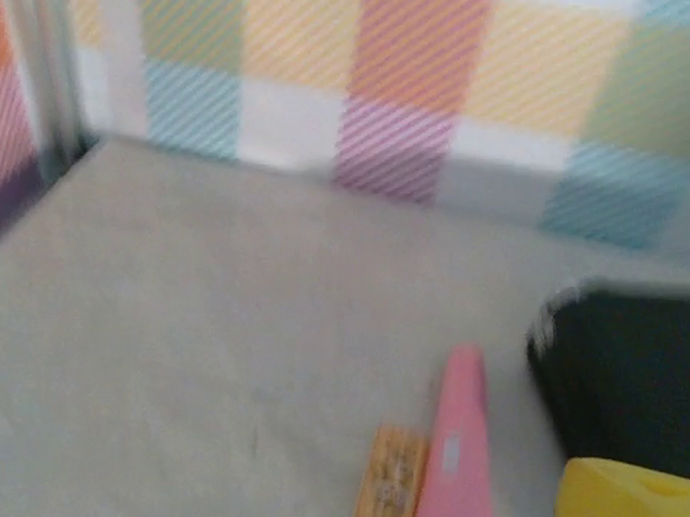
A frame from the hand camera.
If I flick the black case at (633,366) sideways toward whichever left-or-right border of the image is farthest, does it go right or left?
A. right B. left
B. left

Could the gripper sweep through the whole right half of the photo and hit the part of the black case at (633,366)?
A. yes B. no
A. yes

